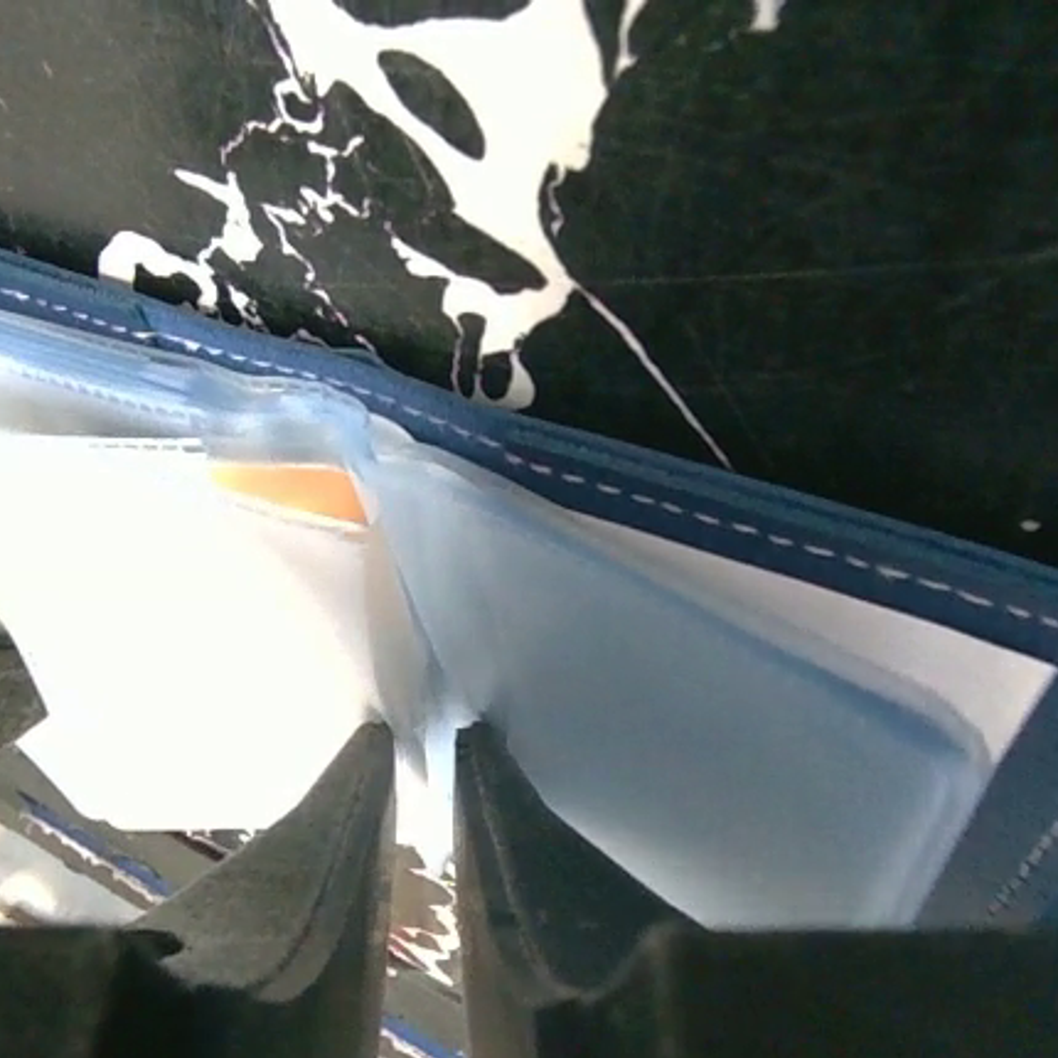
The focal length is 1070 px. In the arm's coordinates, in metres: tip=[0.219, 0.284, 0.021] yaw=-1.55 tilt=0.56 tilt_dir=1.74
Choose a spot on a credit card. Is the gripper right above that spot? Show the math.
Credit card: pixel (291, 490)
Spot straight below the gripper: (445, 702)
Gap right in the image ≈ -0.014 m
Gap up in the image ≈ 0.047 m
Image right, in the arm's axes = (cos(yaw), sin(yaw)) = (cos(-1.55), sin(-1.55)) = (0.021, -1.000)
Image up, in the arm's axes = (-sin(yaw), cos(yaw)) = (1.000, 0.021)
Move = gap right × image right + gap up × image up = -0.014 × (0.021, -1.000) + 0.047 × (1.000, 0.021) = (0.047, 0.015) m
Goal = tip + move = (0.219, 0.284) + (0.047, 0.015) = (0.266, 0.299) m
Distance to move = √(0.047² + 0.015²) = 0.049 m
Lined up (within 0.02 m)? 0.049 ≥ 0.02, so no
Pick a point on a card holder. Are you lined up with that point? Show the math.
Card holder: pixel (867, 579)
Spot straight below the gripper: (445, 702)
Gap right in the image ≈ 0.040 m
Gap up in the image ≈ 0.064 m
Image right, in the arm's axes = (cos(yaw), sin(yaw)) = (cos(-1.55), sin(-1.55)) = (0.021, -1.000)
Image up, in the arm's axes = (-sin(yaw), cos(yaw)) = (1.000, 0.021)
Move = gap right × image right + gap up × image up = 0.040 × (0.021, -1.000) + 0.064 × (1.000, 0.021) = (0.065, -0.039) m
Goal = tip + move = (0.219, 0.284) + (0.065, -0.039) = (0.284, 0.245) m
Distance to move = √(0.065² + (-0.039)²) = 0.076 m
Lined up (within 0.02 m)? 0.076 ≥ 0.02, so no
